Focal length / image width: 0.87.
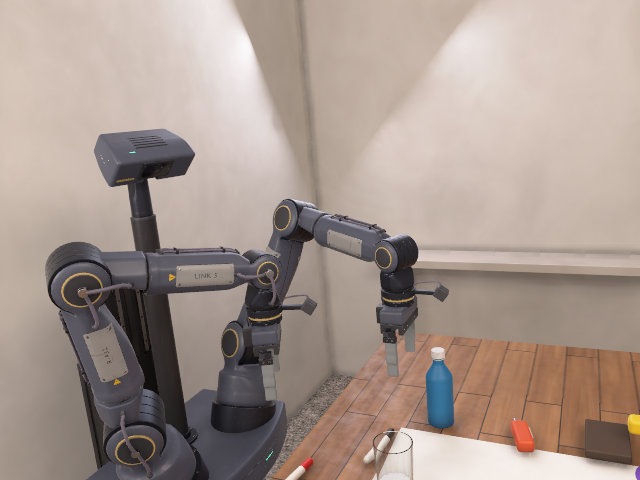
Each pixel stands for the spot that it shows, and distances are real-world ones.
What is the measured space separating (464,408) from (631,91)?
66.23 inches

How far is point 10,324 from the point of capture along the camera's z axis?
142.7 cm

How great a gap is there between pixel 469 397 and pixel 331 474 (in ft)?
1.426

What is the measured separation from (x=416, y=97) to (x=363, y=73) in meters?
0.295

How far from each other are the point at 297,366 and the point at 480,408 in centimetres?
162.9

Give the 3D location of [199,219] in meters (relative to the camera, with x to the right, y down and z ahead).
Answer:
(-0.457, -0.078, 2.118)

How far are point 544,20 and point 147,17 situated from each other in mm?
1622

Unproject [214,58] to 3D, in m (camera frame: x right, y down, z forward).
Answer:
(-0.414, -0.712, 2.189)

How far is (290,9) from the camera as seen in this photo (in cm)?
273.9

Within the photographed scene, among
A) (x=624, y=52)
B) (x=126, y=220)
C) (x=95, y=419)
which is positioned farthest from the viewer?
(x=624, y=52)

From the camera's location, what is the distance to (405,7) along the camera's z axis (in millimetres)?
2596

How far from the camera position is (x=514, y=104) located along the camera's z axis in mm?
2496

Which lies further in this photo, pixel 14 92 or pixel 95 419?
pixel 14 92

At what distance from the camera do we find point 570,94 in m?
2.393

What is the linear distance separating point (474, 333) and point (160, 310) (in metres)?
1.996

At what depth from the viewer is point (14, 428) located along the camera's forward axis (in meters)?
1.441

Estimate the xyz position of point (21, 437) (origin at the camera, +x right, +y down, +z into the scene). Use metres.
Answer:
(-0.781, 0.517, 1.460)

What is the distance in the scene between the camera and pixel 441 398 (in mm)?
1239

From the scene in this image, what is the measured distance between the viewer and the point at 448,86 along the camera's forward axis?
2.598m

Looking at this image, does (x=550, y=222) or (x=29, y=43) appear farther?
(x=550, y=222)

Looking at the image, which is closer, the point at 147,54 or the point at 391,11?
the point at 147,54

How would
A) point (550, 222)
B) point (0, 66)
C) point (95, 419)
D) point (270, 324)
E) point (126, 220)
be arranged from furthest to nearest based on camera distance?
1. point (550, 222)
2. point (126, 220)
3. point (0, 66)
4. point (95, 419)
5. point (270, 324)

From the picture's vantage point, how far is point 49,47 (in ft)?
4.983
